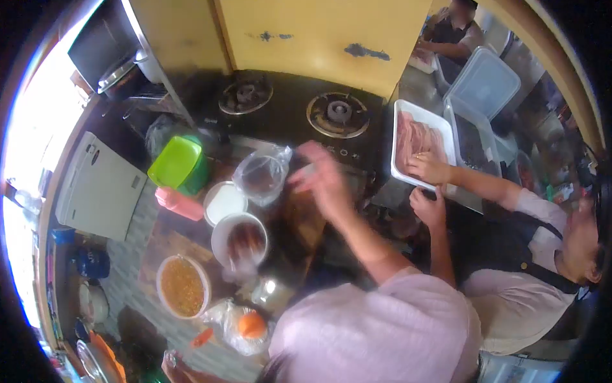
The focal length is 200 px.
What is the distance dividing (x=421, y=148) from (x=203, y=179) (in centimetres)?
77.6

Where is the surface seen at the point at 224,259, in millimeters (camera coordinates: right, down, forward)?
(-240, 197, 523)

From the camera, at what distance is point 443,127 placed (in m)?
0.56

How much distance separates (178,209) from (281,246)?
350 millimetres

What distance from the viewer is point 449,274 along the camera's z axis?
36.1 centimetres

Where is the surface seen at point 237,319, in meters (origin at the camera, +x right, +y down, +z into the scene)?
(-0.223, 0.405, 0.509)

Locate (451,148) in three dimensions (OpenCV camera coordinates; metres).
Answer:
(0.477, -0.147, 0.512)

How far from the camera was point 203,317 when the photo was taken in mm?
481

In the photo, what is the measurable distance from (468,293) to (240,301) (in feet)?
2.10

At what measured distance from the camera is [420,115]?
0.59 metres

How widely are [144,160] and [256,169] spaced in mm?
1491

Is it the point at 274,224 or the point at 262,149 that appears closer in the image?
the point at 262,149

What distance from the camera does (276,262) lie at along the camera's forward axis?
60.6 centimetres

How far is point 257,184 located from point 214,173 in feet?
0.87

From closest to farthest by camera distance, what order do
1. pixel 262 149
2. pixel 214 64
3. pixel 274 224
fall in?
pixel 262 149 < pixel 274 224 < pixel 214 64

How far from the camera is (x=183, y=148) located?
56.5 centimetres

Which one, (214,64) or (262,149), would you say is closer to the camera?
(262,149)

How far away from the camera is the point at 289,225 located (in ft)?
2.09

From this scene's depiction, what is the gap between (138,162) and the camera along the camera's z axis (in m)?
1.29

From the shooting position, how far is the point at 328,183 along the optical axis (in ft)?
1.04

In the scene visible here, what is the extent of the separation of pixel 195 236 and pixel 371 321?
733 mm

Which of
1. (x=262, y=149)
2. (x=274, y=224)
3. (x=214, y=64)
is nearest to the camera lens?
(x=262, y=149)
